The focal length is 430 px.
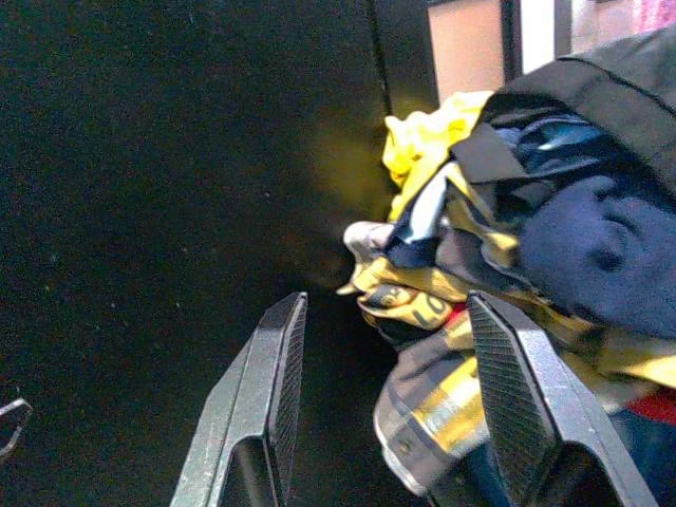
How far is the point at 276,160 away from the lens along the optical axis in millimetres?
427

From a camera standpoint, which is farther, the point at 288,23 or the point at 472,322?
the point at 288,23

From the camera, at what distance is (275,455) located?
7.2 centimetres

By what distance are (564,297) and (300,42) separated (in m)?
0.33

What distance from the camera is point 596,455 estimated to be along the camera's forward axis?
66 mm

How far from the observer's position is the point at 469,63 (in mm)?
1028

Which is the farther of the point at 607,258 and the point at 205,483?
the point at 607,258

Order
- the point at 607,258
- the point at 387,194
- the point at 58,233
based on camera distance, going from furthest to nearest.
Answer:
the point at 387,194 → the point at 58,233 → the point at 607,258

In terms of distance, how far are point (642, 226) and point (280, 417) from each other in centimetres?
25.2

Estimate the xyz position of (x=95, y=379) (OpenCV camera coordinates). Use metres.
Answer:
(-0.198, 0.108, 0.356)

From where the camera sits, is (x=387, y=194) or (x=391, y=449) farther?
(x=387, y=194)

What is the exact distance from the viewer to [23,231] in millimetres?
305

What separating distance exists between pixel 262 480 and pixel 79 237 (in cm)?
31.8

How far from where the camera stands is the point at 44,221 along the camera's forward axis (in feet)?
1.02

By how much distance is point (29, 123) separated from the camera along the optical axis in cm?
29.6

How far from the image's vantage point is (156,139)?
35.0cm

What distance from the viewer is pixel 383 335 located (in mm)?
389

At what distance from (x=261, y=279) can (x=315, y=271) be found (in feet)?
0.23

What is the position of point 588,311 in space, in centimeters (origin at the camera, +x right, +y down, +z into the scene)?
(14.0, 3.5, 23.9)

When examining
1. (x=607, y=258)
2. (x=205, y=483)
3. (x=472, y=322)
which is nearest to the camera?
(x=205, y=483)

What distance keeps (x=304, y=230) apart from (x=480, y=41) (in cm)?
83.3

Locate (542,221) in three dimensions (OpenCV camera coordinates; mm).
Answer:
(133, -17, 277)

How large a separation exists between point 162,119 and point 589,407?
0.36 metres
